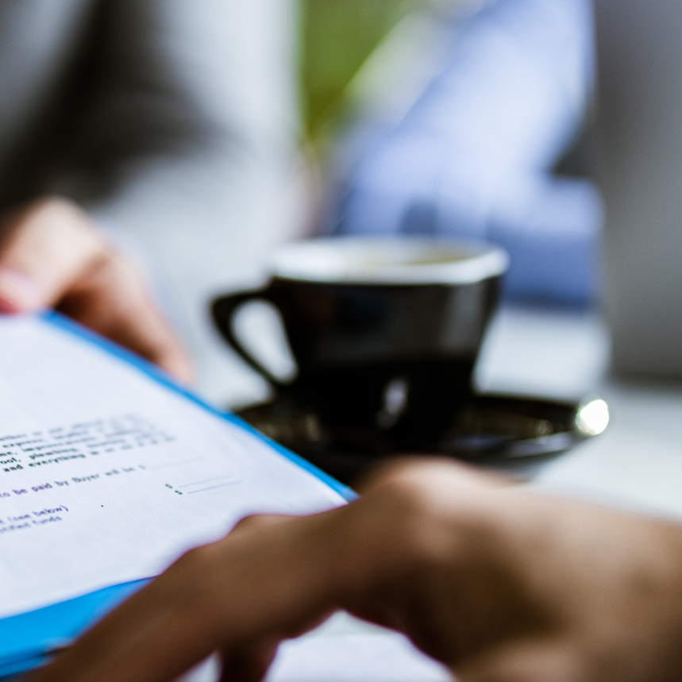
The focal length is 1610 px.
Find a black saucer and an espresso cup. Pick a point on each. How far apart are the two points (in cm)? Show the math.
Black saucer: at (465, 436), depth ≈ 55.2 cm
Espresso cup: at (379, 332), depth ≈ 55.5 cm
Offset across the image ≈ 4.6 cm
Depth offset = 55.5 - 55.2 = 0.3 cm
Distance = √(offset across the image² + depth offset²) = √(4.6² + 0.3²) = 4.6 cm
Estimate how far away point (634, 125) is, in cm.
61.4
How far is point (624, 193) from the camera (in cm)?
61.9
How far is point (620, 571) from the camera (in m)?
0.336
